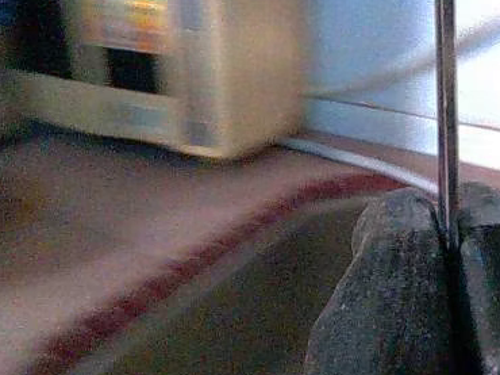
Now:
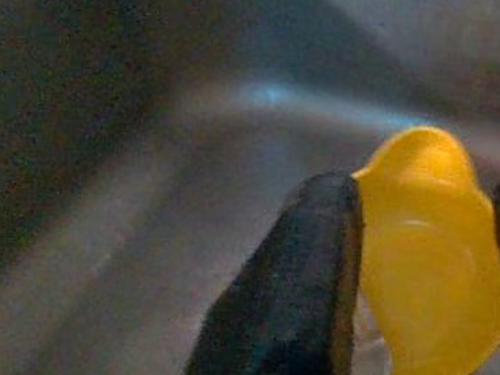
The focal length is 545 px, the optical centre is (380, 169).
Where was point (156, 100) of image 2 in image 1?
hidden
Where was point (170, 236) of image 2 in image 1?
out of view
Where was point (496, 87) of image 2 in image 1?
out of view
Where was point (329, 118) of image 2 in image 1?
hidden
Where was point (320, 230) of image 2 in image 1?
on the gripper
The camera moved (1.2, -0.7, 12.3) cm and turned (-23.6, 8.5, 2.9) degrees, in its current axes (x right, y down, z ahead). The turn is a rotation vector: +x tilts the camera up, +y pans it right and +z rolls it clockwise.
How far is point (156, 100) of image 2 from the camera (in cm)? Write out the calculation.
Match in image 1: hidden, so can't triangulate
Depth by eye ≈ 33.7 cm
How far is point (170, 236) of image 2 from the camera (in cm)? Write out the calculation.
Match in image 1: out of view, so can't triangulate
Depth by eye ≈ 30.7 cm
